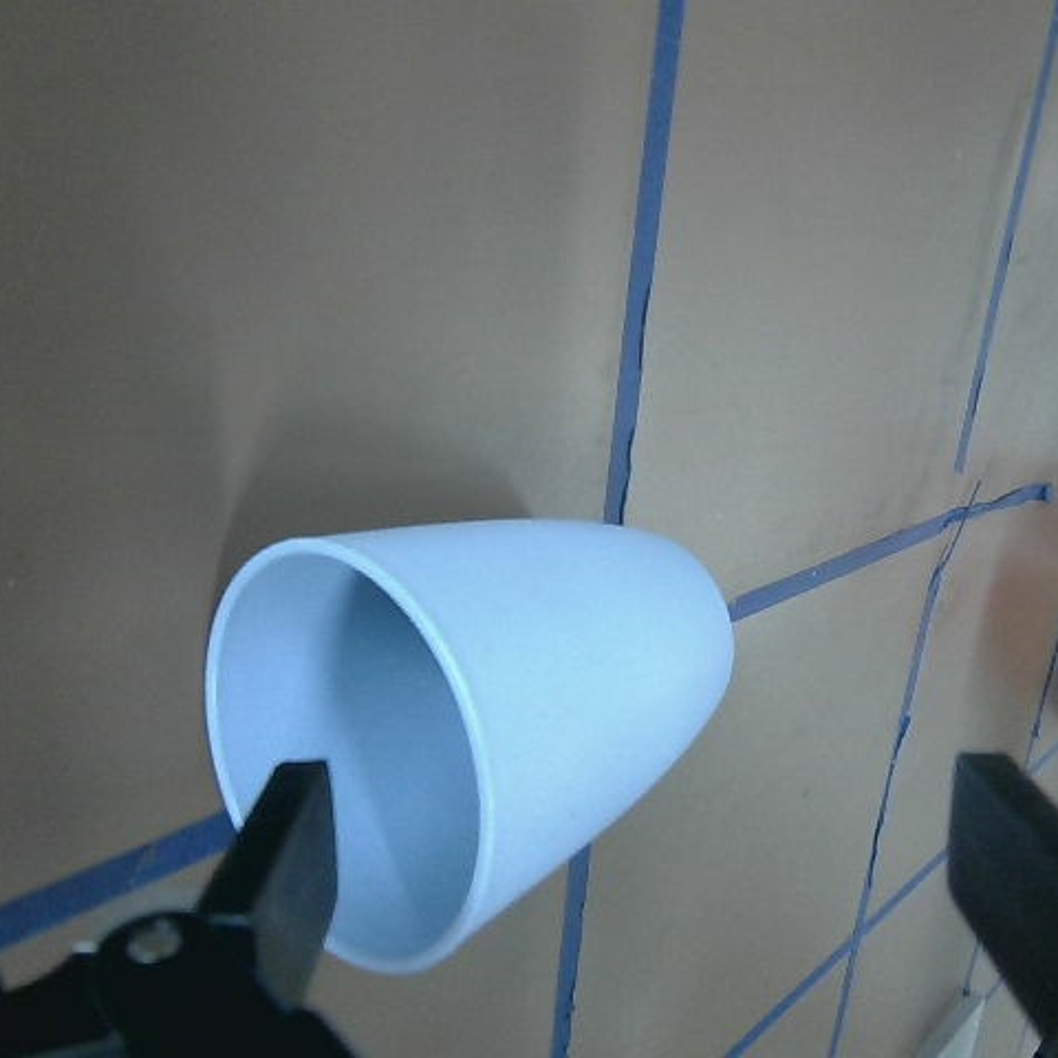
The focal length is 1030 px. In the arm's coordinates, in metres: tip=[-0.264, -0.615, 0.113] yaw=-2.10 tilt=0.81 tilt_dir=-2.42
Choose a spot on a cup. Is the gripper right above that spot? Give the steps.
Cup: pixel (497, 682)
Spot straight below the gripper: (551, 721)
Offset right in the image ≈ -0.008 m
Offset up in the image ≈ 0.009 m
Image right, in the arm's axes = (cos(yaw), sin(yaw)) = (cos(-2.10), sin(-2.10)) = (-0.505, -0.863)
Image up, in the arm's axes = (-sin(yaw), cos(yaw)) = (0.863, -0.505)
Move = offset right · image right + offset up · image up = -0.008 · (-0.505, -0.863) + 0.009 · (0.863, -0.505) = (0.012, 0.002) m
Goal = tip + move = (-0.264, -0.615) + (0.012, 0.002) = (-0.252, -0.613) m
Length of the move = √(0.012² + 0.002²) = 0.012 m
Lined up (within 0.02 m)? 0.012 < 0.02, so yes
